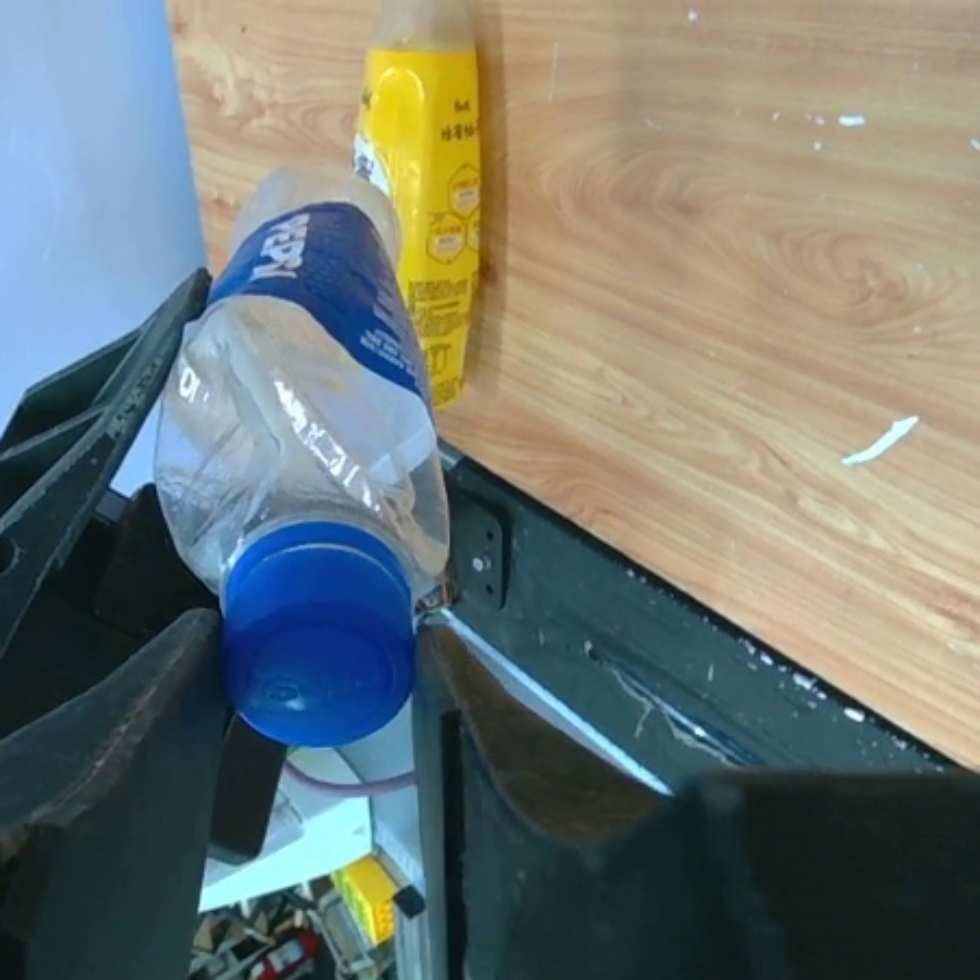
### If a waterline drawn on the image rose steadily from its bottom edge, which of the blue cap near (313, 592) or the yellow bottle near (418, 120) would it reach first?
the blue cap

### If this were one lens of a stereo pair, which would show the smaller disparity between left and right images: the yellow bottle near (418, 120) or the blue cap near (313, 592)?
the yellow bottle

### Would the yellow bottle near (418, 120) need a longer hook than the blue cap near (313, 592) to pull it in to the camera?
yes

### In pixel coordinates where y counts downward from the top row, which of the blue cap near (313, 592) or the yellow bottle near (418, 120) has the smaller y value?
the yellow bottle

